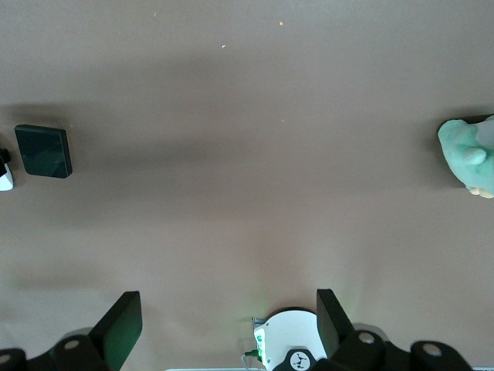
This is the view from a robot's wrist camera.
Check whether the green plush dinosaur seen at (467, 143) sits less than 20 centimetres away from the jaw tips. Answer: no
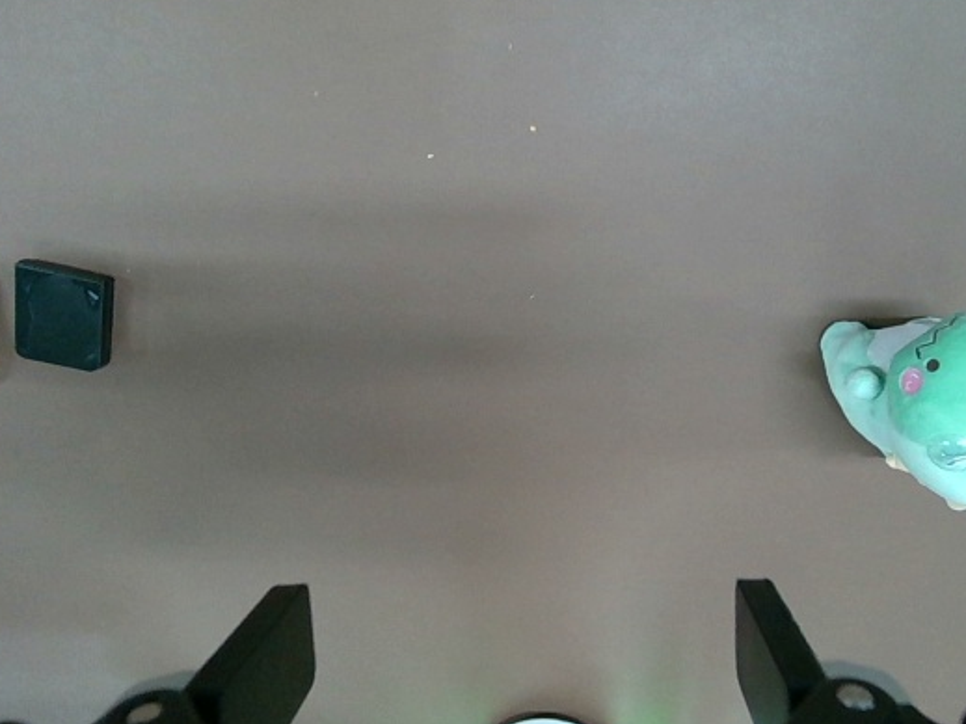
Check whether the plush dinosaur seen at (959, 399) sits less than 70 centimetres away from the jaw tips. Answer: yes
